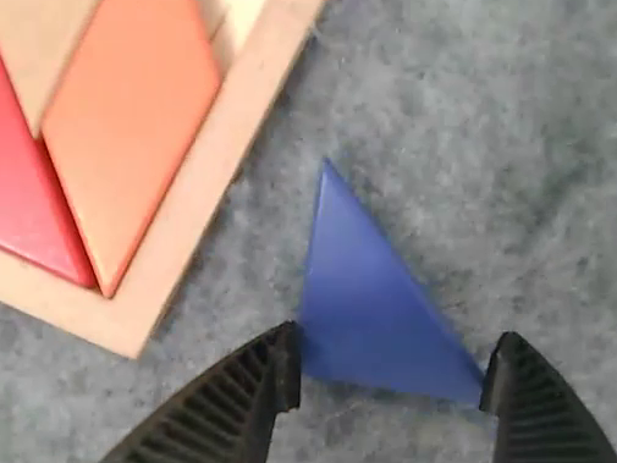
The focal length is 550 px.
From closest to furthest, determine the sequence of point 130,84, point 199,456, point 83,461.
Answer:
1. point 199,456
2. point 130,84
3. point 83,461

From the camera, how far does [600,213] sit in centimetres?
12.9

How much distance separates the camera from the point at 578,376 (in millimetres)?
134

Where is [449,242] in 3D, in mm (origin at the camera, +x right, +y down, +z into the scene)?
(32, 3, 127)

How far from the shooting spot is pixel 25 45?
0.10 metres

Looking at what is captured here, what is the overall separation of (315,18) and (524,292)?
0.08 meters

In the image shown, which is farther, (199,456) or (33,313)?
(33,313)

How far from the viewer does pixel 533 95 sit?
0.12m

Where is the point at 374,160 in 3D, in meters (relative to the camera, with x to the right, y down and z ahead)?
(0.015, -0.016, 0.124)

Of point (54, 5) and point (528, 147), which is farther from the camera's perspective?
point (528, 147)

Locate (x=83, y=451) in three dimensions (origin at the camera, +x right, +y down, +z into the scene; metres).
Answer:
(-0.051, 0.050, 0.127)

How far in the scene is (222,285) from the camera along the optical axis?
12.4 centimetres

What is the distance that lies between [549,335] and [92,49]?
0.12 meters

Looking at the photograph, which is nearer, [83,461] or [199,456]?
[199,456]

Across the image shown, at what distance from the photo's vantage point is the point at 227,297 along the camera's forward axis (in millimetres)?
125

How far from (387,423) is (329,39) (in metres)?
0.09

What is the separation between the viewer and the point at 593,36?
0.12 meters

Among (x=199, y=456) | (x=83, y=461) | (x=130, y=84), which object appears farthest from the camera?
(x=83, y=461)

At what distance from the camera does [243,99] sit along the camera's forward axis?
0.360ft

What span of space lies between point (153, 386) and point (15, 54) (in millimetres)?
73

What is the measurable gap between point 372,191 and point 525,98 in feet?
0.13

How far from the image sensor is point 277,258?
0.12 metres

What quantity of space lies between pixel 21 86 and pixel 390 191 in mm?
76
